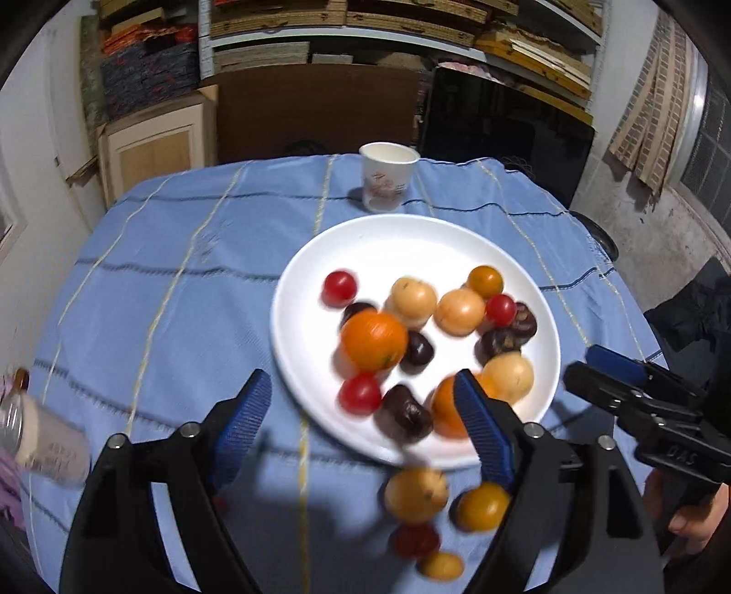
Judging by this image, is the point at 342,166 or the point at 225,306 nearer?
the point at 225,306

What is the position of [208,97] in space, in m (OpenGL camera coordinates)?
(-0.604, 0.805, -0.767)

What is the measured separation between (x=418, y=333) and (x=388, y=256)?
0.12 meters

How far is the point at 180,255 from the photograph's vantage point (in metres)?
0.28

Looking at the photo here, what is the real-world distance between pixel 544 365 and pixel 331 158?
451 millimetres

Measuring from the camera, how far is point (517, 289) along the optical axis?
26.6 cm

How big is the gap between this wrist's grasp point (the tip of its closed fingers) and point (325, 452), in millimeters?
90

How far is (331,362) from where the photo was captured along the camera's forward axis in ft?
0.71

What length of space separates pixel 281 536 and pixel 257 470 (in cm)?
5.2

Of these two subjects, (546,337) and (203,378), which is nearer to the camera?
(203,378)

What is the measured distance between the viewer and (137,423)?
163 mm

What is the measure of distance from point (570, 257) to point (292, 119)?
1.08m

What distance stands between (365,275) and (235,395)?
16.6cm

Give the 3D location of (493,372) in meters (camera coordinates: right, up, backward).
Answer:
(0.097, -0.052, -0.185)

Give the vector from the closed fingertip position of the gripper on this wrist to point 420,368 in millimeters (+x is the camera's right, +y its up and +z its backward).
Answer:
(45, -17, -77)

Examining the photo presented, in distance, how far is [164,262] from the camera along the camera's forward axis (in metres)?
0.28

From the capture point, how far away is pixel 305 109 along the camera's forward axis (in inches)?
36.30

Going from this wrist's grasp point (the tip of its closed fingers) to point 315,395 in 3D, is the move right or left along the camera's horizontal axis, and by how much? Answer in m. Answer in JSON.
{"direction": "left", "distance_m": 0.030}

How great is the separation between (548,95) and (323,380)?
1511mm

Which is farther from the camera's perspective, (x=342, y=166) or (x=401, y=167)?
(x=342, y=166)

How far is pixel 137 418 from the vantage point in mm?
166

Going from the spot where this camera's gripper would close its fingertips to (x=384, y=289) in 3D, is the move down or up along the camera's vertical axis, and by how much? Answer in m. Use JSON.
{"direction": "up", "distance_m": 0.047}

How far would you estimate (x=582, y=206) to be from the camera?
3.975 feet

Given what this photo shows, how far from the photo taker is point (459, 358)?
0.23 m

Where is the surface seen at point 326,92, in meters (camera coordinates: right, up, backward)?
(-0.137, 0.826, -0.886)

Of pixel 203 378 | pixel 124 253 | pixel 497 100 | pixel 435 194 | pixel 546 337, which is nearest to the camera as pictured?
pixel 203 378

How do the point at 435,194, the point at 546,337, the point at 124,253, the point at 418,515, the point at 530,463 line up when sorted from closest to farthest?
the point at 530,463
the point at 418,515
the point at 546,337
the point at 124,253
the point at 435,194
